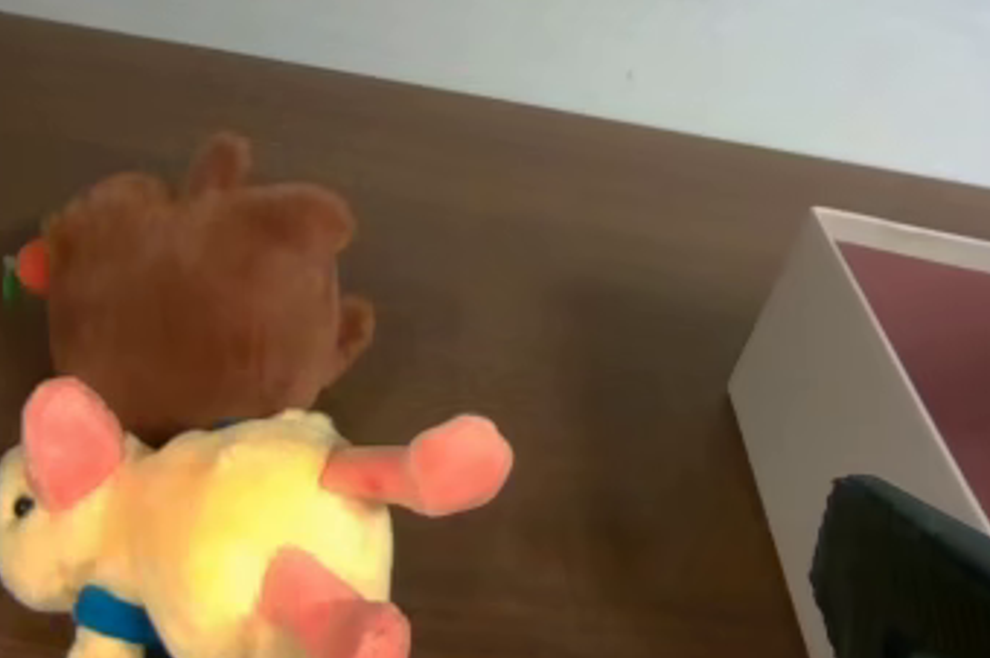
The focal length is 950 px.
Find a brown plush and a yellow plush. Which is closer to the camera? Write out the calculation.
Brown plush: pixel (205, 324), depth ≈ 28.9 cm
Yellow plush: pixel (205, 542), depth ≈ 22.0 cm
Compare the depths: 22.0 < 28.9
Closer: yellow plush
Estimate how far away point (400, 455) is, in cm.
22.2
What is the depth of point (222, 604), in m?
0.213
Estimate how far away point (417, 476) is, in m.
0.215
